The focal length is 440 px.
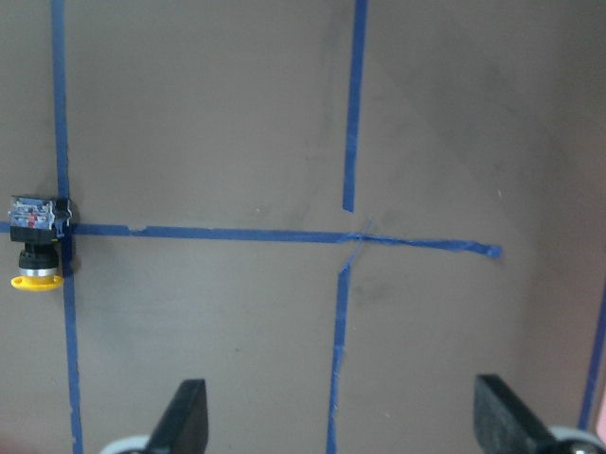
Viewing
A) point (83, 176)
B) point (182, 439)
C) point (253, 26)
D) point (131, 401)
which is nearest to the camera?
point (182, 439)

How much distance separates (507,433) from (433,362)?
296mm

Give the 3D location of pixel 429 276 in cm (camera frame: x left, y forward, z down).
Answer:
(-11.0, 38.7, 4.2)

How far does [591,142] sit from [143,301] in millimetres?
407

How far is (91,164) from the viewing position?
14.55 inches

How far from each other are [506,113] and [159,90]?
0.933 feet

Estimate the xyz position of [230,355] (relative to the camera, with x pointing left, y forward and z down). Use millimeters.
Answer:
(67, 401, 115)

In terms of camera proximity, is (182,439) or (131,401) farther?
(131,401)

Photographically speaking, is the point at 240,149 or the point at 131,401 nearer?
the point at 240,149

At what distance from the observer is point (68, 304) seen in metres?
0.39

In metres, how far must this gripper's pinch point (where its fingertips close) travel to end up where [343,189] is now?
0.23

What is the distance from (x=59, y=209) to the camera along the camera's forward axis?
36.1 centimetres

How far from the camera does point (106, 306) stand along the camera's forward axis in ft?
1.29

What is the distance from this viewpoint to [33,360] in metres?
0.40

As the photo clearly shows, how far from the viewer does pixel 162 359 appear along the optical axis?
40.2 centimetres

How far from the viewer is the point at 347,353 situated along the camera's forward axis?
15.75 inches

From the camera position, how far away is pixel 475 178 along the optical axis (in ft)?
1.22

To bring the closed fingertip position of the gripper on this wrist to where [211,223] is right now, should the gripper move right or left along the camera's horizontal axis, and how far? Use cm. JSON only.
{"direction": "left", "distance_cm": 9.2}

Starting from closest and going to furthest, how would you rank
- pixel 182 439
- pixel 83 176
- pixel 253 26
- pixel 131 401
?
1. pixel 182 439
2. pixel 253 26
3. pixel 83 176
4. pixel 131 401

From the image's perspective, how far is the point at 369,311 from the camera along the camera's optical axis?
1.289 feet

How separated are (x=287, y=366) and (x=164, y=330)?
116 mm

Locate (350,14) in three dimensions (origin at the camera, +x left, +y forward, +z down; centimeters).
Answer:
(-3.7, 34.7, -16.9)

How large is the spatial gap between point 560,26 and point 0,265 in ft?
1.68

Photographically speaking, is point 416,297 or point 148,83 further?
point 416,297

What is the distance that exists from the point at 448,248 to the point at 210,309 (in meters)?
0.22

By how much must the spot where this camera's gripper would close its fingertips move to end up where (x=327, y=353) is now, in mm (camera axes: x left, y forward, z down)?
(-9, 240, 56)

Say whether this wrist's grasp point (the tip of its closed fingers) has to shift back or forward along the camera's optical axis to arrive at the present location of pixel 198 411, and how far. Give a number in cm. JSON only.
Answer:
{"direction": "back", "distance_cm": 2.5}
